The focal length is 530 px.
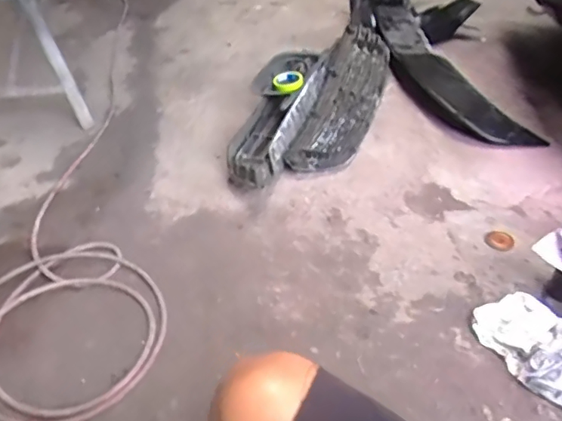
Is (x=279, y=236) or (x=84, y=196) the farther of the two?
(x=84, y=196)

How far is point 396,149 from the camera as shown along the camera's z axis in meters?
1.618

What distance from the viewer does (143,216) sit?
1.413m

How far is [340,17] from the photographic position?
2.226 m

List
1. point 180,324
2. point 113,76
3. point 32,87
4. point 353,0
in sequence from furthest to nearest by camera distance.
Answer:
point 353,0, point 113,76, point 32,87, point 180,324

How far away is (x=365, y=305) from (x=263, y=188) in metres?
0.471

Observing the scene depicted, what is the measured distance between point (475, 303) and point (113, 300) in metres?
0.802

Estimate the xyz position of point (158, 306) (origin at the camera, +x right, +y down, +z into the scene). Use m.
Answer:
(-0.273, 0.214, 1.170)

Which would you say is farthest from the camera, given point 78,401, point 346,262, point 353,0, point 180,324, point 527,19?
point 527,19

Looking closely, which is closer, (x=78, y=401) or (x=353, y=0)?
(x=78, y=401)

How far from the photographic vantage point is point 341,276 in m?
1.224

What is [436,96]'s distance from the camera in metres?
1.683

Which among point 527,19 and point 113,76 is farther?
point 527,19

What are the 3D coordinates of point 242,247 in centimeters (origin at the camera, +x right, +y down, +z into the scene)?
(-9.5, 9.1, 131.9)

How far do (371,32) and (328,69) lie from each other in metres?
0.234

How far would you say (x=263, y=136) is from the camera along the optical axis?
166.7 cm

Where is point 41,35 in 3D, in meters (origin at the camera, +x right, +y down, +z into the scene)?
(-0.716, -0.523, 1.593)

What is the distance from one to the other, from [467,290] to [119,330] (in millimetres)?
768

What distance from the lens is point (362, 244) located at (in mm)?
1334

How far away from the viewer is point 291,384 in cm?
46.0

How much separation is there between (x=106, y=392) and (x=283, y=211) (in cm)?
63.9

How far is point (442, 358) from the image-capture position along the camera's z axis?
1.050 metres

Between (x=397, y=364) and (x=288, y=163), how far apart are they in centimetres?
67.7
